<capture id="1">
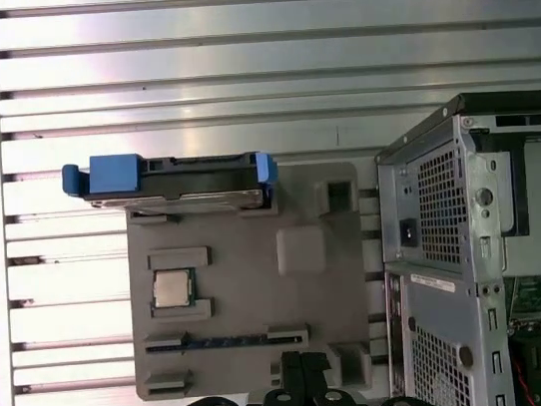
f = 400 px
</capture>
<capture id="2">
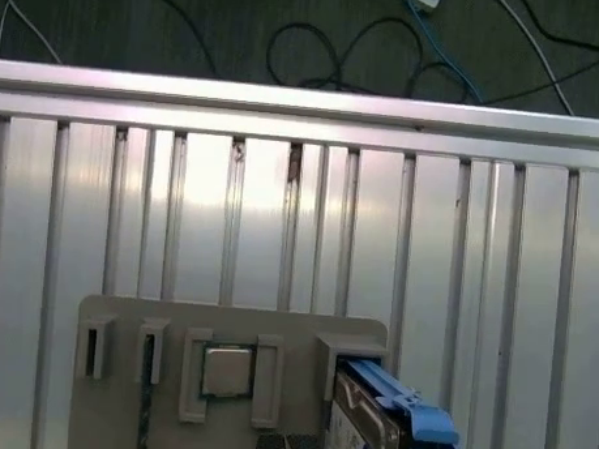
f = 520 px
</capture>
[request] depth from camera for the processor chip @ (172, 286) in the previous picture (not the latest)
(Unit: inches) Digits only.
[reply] 14.0
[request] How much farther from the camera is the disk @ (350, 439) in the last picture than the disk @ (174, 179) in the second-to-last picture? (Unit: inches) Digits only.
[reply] 1.8
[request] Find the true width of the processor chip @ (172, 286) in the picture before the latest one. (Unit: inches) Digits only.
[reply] 1.5
